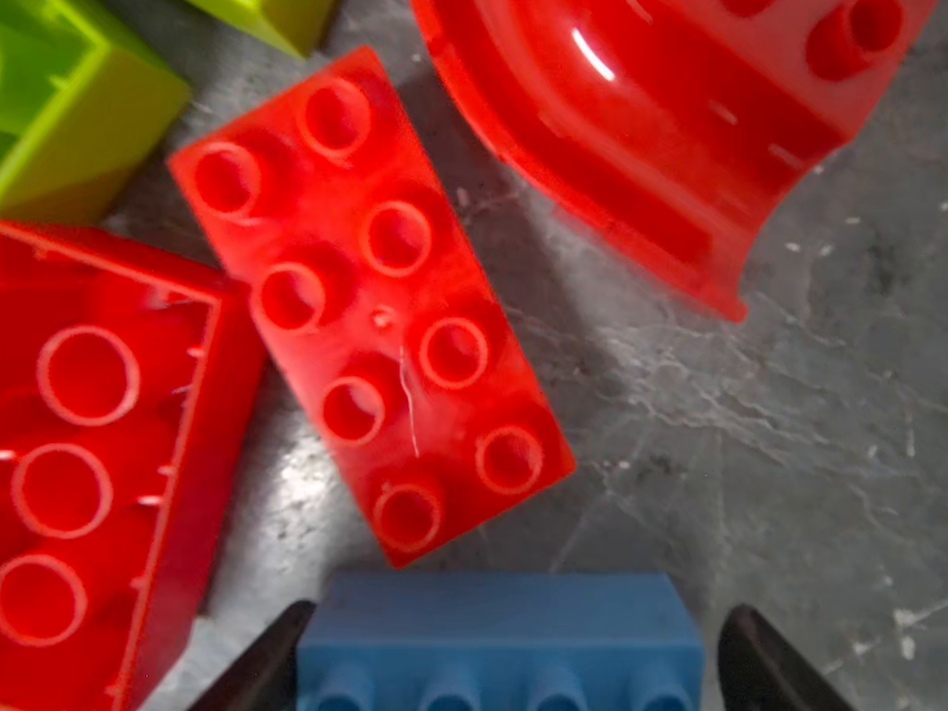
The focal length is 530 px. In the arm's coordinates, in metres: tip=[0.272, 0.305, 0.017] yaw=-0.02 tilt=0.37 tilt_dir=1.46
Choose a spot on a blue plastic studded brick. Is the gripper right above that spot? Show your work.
Blue plastic studded brick: pixel (508, 681)
Spot straight below the gripper: (522, 628)
Offset right in the picture ≈ -0.003 m
Offset up in the picture ≈ 0.003 m
Picture right, in the arm's axes = (cos(yaw), sin(yaw)) = (cos(-0.02), sin(-0.02)) = (1.000, -0.020)
Picture up, in the arm's axes = (-sin(yaw), cos(yaw)) = (0.020, 1.000)
Move = offset right · picture right + offset up · picture up = -0.003 · (1.000, -0.020) + 0.003 · (0.020, 1.000) = (-0.003, 0.003) m
Target = tip + move = (0.272, 0.305) + (-0.003, 0.003) = (0.269, 0.308) m
Length of the move = √((-0.003)² + 0.003²) = 0.004 m
Lined up (within 0.02 m)? 0.004 < 0.02, so yes
